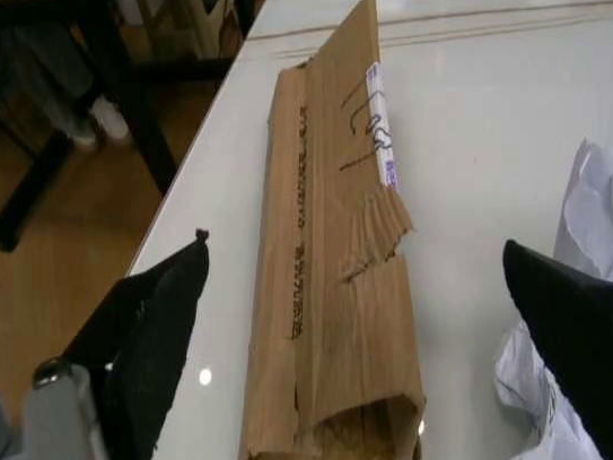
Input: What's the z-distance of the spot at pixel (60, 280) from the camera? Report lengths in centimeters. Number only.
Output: 133.4
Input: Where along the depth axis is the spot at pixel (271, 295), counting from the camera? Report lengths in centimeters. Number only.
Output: 19.6
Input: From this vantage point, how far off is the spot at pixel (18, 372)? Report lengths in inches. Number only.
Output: 45.8
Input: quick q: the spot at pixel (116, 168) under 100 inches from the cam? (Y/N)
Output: Y
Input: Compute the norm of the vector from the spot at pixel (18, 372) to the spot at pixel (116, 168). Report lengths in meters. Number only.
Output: 0.713
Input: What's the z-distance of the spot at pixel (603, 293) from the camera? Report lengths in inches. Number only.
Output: 3.3
